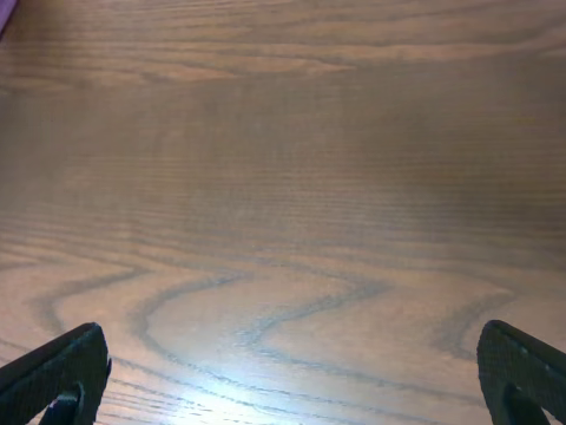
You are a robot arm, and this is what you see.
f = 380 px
**Which is farther out, pixel (399, 207) or pixel (25, 198)?
[A] pixel (399, 207)
[B] pixel (25, 198)**
[B]

**From where this photo was taken, how far away is pixel (224, 172)?
[A] 17.7 cm
[B] 33.0 cm
[C] 61.8 cm**
[B]

**What's the front-to-back distance from pixel (557, 131) to pixel (250, 39), relative to the camera?
[A] 8.7 cm
[B] 4.9 cm**
[A]

**Tell me how far into the scene pixel (495, 357) sits, measured from the camera.
[A] 13.5 cm
[B] 21.6 cm
[C] 34.6 cm
[D] 8.5 cm**
[D]

**is the camera less than 80 cm away from pixel (131, 150)
[A] No
[B] Yes**
[B]

**Work out how far pixel (250, 39) is from pixel (495, 357).
[A] 147.4 cm
[B] 34.5 cm
[C] 71.3 cm**
[B]

**What's the distance between pixel (399, 207) and pixel (224, 172)?
[A] 5.4 cm
[B] 14.7 cm
[C] 3.3 cm
[D] 8.9 cm**
[B]

